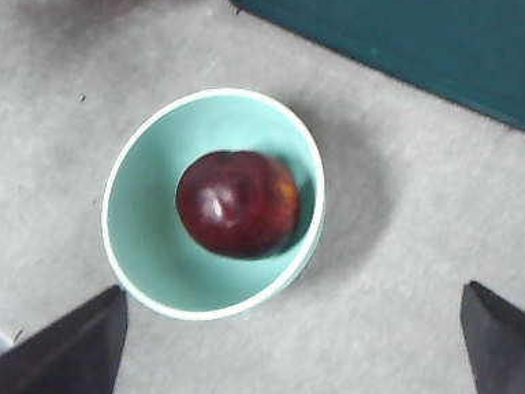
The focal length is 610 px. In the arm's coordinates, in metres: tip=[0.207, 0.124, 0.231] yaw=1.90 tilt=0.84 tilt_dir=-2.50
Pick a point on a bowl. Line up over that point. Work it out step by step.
Bowl: at (140, 226)
Where the gripper would land: (430, 381)
Gap right in the picture ~ -0.146 m
Gap up in the picture ~ 0.080 m
Picture right, in the arm's axes = (cos(yaw), sin(yaw)) = (cos(1.90), sin(1.90)) = (-0.323, 0.946)
Picture up, in the arm's axes = (-sin(yaw), cos(yaw)) = (-0.946, -0.323)
Move = gap right * picture right + gap up * picture up = -0.146 * (-0.323, 0.946) + 0.080 * (-0.946, -0.323) = (-0.029, -0.164) m
Target = tip + move = (0.207, 0.124) + (-0.029, -0.164) = (0.178, -0.040) m
Distance to move = sqrt((-0.029)**2 + (-0.164)**2) = 0.167 m
Already lined up (within 0.02 m)? 0.167 >= 0.02, so no
